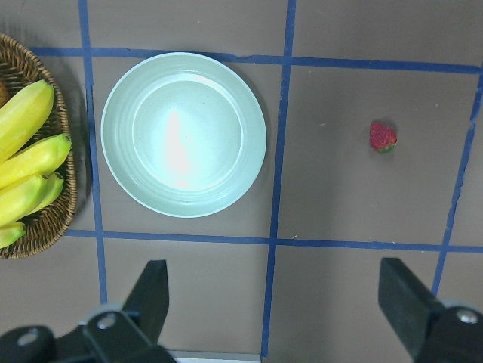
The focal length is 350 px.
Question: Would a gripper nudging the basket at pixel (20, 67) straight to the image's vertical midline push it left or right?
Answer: right

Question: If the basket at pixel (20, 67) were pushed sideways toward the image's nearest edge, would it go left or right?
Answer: left

